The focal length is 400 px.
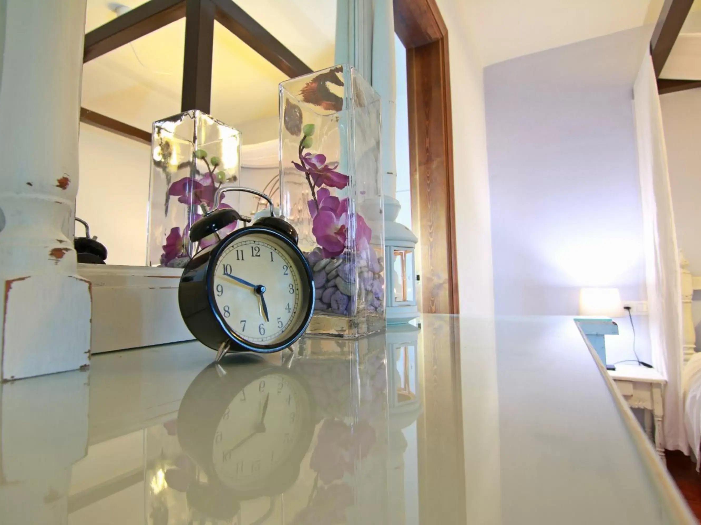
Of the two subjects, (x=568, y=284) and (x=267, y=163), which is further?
(x=568, y=284)

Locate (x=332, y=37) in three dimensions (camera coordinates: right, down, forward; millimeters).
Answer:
(-81, -990, 1757)

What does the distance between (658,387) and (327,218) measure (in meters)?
2.42

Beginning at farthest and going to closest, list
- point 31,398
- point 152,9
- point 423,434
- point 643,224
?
point 643,224 → point 152,9 → point 31,398 → point 423,434

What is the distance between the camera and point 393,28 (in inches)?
47.8

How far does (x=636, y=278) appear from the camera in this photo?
8.43 feet

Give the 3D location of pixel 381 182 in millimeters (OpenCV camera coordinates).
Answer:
(53, -138, 693)

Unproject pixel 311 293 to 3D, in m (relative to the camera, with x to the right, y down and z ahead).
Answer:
(-0.05, 0.04, 0.47)

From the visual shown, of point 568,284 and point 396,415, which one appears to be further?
point 568,284

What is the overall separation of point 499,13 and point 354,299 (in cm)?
253

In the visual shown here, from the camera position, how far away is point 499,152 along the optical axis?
9.73 feet

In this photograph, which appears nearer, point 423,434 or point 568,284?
point 423,434

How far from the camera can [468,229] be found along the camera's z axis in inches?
85.1

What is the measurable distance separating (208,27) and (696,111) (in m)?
3.14

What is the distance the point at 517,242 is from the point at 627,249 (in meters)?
0.65

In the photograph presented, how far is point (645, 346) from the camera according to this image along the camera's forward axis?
8.26 ft

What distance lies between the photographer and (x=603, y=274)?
264 centimetres

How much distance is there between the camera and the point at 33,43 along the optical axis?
1.22 feet

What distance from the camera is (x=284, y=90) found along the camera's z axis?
656 millimetres

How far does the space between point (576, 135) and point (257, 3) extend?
233cm

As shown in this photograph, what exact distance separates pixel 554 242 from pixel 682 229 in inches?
30.0

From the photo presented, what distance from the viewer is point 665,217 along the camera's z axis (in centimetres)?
211

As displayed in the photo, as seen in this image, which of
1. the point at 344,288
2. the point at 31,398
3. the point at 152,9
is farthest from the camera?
the point at 152,9
